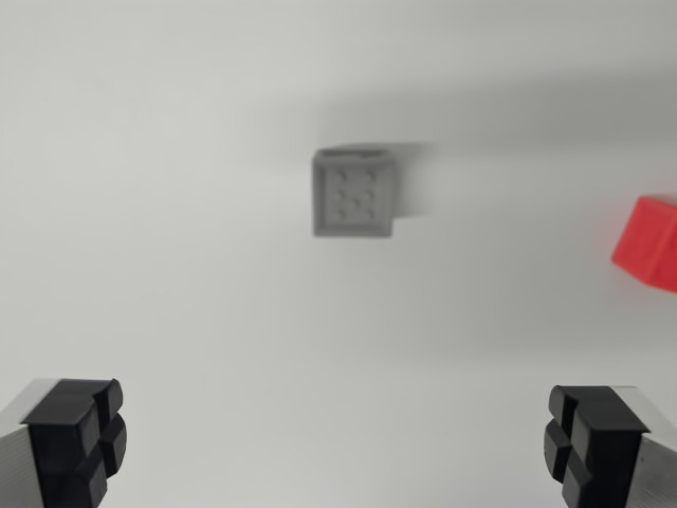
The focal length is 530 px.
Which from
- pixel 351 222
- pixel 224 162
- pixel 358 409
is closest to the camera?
pixel 351 222

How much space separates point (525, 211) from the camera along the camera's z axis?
412mm

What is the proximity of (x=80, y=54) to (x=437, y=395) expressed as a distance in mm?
383

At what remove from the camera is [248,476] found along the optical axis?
49.0 centimetres

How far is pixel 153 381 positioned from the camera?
1.516ft

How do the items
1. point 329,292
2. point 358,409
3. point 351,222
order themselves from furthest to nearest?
point 358,409 → point 329,292 → point 351,222

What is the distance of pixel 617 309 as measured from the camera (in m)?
0.434

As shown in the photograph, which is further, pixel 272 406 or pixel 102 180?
pixel 272 406

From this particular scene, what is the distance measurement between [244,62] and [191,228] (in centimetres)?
13.1

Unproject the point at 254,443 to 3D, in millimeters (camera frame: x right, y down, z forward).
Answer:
(-82, 168, 479)

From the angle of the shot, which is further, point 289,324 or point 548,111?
point 289,324

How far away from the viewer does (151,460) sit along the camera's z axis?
487 mm

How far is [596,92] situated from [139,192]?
34.6 cm

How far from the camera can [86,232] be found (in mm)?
424

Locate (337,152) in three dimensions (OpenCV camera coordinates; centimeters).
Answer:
(-0.6, -7.7, 40.2)

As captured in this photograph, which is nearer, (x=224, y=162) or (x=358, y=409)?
(x=224, y=162)

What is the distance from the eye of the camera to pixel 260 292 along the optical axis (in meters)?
0.436

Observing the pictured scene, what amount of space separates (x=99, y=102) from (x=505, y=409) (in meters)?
0.406

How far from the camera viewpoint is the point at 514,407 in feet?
1.518

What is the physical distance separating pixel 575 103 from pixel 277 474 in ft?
1.300

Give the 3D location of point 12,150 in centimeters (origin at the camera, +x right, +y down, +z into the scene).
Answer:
(-25.2, -7.9, 40.7)

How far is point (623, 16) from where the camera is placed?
1.219 ft

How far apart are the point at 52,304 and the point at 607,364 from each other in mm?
461
